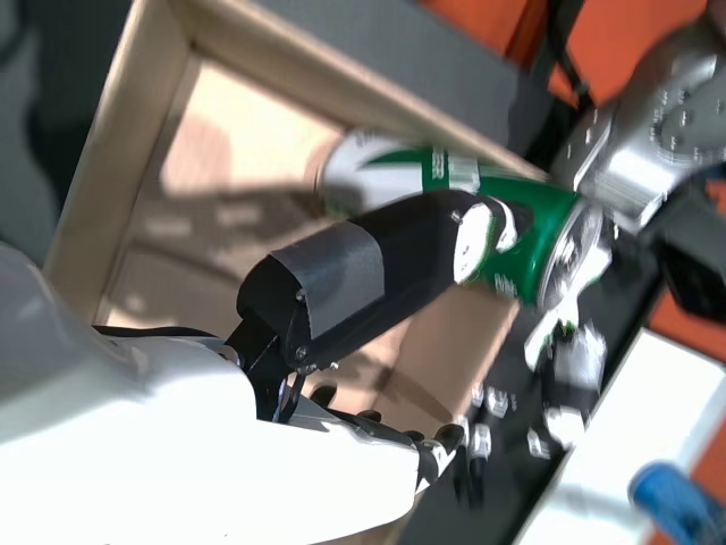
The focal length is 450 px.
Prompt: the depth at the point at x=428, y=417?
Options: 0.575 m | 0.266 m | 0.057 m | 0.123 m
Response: 0.266 m

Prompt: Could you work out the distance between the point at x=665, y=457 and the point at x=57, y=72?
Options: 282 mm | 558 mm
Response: 558 mm

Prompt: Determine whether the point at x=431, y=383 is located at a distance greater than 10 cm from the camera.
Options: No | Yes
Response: Yes

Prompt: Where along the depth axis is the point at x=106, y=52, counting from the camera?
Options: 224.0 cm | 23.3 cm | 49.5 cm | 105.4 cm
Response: 23.3 cm

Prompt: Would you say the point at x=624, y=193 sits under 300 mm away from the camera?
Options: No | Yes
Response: Yes

